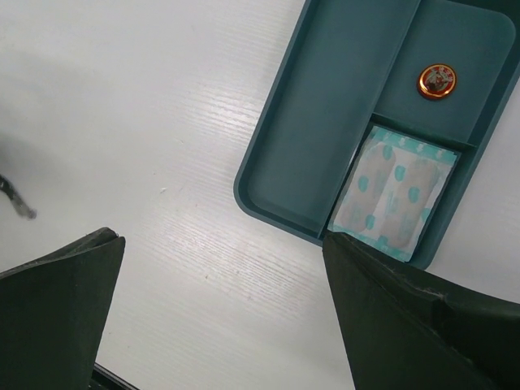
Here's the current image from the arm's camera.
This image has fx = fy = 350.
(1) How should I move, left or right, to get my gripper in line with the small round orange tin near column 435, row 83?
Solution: right
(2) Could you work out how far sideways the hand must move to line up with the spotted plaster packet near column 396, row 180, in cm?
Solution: right 13.2
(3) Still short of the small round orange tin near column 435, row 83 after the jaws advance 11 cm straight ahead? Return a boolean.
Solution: True
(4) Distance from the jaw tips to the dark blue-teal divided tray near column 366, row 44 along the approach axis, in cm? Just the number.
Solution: 19.0
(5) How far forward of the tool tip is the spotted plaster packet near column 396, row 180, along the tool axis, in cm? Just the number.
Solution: 9.8
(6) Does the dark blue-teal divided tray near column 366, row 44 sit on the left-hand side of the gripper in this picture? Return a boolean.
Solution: False
